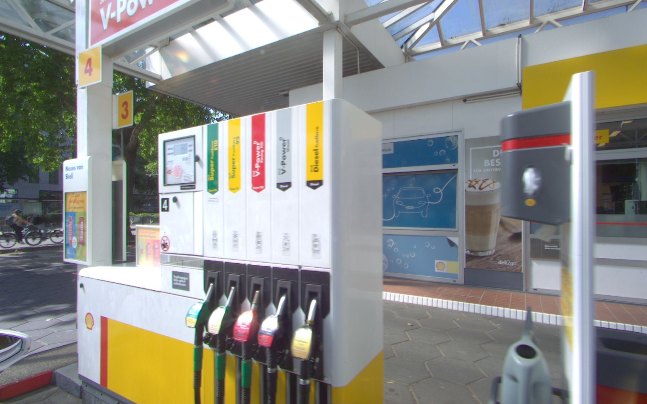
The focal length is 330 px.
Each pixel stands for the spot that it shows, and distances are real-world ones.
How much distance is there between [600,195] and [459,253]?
5.36 metres

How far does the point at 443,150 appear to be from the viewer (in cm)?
634

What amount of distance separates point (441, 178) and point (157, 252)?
10.4 meters

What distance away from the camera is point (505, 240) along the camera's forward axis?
19.0ft

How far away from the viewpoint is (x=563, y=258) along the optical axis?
17.5ft

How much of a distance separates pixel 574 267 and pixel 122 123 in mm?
6549

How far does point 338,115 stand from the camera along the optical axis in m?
1.35

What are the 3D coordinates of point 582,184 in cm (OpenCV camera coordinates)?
(719, -64, 920)

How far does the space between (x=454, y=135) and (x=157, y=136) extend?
5.57 meters

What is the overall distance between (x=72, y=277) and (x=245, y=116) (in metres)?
8.72

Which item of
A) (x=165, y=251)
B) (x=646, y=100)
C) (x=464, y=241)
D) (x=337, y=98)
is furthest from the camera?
(x=165, y=251)

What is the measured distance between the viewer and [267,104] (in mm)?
1338

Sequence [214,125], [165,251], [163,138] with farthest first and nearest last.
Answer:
1. [165,251]
2. [163,138]
3. [214,125]

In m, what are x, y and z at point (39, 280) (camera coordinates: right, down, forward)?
(-6.42, 1.58, 7.47)

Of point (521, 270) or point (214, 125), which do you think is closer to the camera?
point (214, 125)

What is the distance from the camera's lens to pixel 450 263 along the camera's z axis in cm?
628

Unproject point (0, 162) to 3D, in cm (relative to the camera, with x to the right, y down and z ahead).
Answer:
(-3633, -497, 3713)

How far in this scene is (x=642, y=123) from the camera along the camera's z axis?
562 centimetres

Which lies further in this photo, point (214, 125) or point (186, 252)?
point (186, 252)

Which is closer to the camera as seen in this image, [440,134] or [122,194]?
[122,194]

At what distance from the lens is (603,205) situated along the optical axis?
3.78 ft

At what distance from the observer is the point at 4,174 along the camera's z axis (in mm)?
41454

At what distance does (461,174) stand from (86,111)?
225 inches
